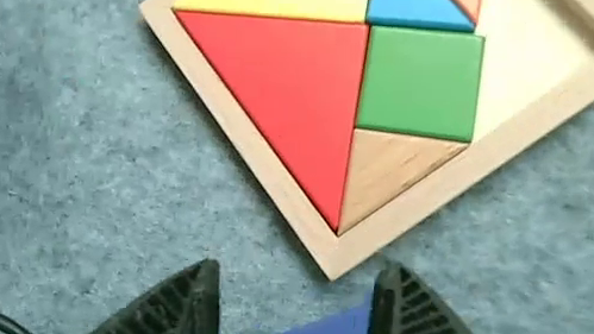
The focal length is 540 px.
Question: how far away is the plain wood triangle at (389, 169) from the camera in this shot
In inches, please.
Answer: approximately 6.5 in

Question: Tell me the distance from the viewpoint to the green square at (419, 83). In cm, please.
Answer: approximately 16.7 cm

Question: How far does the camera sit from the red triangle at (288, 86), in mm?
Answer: approximately 176 mm

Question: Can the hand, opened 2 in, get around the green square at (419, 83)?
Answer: yes

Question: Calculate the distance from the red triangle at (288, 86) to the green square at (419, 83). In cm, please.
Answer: approximately 4.1 cm

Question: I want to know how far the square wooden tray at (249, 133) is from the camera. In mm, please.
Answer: approximately 177 mm

